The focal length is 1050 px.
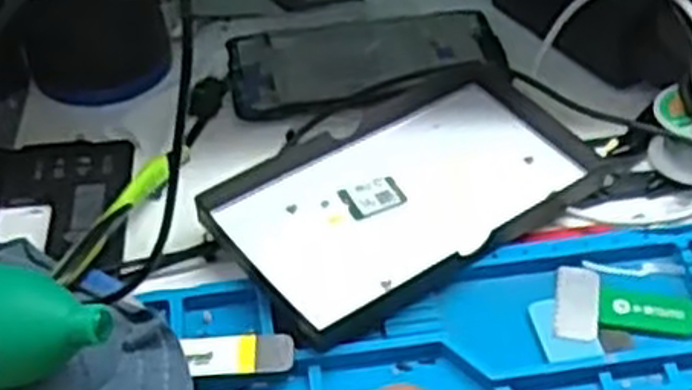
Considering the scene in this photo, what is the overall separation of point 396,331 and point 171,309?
0.336 ft

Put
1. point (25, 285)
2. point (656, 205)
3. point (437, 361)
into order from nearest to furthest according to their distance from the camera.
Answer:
1. point (25, 285)
2. point (437, 361)
3. point (656, 205)

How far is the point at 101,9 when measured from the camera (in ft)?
2.000

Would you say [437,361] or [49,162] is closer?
[437,361]

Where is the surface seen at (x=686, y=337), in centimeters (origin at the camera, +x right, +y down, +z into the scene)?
(15.4, 6.4, 46.3)

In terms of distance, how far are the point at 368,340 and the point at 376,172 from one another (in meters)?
0.101

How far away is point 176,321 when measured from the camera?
1.569 feet

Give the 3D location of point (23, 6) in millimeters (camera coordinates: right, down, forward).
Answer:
(-170, -98, 583)

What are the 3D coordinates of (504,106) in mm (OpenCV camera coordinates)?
(85, -47, 564)

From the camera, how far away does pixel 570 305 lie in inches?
18.80

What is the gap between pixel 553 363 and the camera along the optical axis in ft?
1.487

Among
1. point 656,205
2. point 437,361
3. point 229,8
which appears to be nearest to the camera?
point 437,361

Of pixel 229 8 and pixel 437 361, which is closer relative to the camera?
pixel 437 361

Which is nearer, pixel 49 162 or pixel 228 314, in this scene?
pixel 228 314

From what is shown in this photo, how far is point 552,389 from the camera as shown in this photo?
17.53 inches

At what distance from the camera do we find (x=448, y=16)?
2.102 ft

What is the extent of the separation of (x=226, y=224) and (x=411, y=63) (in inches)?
6.80

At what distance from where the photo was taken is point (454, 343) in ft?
1.514

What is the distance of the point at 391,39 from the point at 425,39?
0.020 m

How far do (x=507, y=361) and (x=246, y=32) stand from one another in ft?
0.933

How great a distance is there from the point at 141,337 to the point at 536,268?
185 millimetres

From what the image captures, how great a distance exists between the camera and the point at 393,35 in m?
0.623

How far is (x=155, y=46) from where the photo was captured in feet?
2.085
